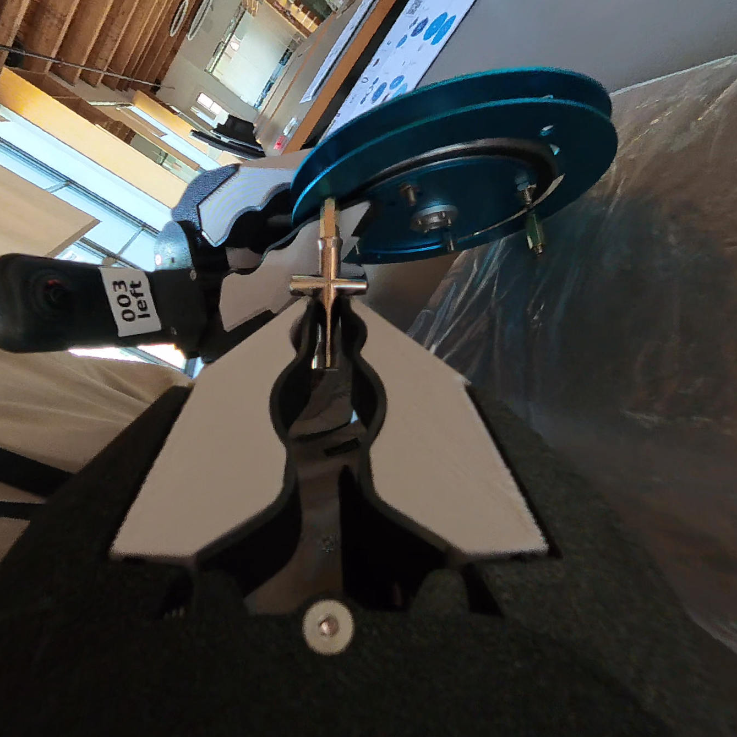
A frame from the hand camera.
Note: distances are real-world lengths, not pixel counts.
The estimated distance from the spot at pixel x=123, y=544 to the spot at pixel x=399, y=518 is 1.6in.
From the camera's viewpoint, the farther of the spot at pixel x=431, y=343 and the spot at pixel x=491, y=365 is the spot at pixel x=431, y=343.
Going straight from the spot at pixel x=667, y=29 to the spot at pixel x=491, y=365 covers 6.7in.
The scene depth at the spot at pixel x=216, y=204 is 8.0in.
The actual distance between the spot at pixel x=216, y=204 and the spot at pixel x=511, y=47 is close to 10.4in.
The distance between the camera and the spot at pixel x=123, y=544 comes out to 2.5in.
The distance between the camera and the spot at pixel x=667, y=29 comes out to 7.9in.
